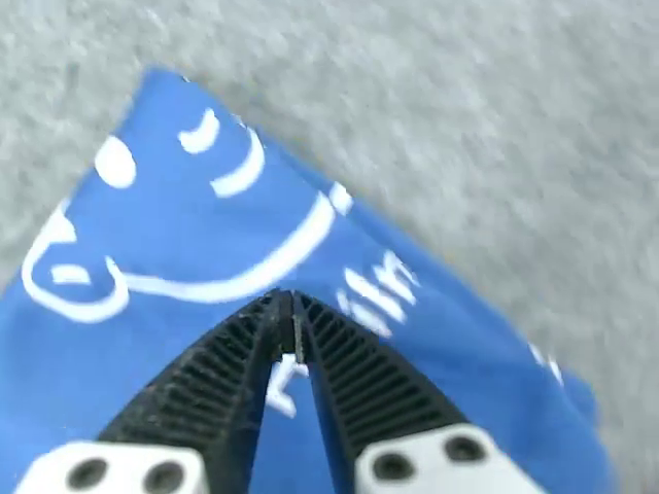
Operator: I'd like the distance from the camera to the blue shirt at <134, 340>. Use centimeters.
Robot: 14.5
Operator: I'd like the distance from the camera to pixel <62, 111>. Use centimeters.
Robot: 14.2
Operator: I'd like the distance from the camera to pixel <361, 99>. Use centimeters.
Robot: 15.0
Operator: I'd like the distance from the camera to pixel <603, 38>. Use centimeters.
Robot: 15.5
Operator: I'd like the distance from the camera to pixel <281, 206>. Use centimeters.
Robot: 14.4
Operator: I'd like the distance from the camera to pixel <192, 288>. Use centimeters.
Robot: 14.5
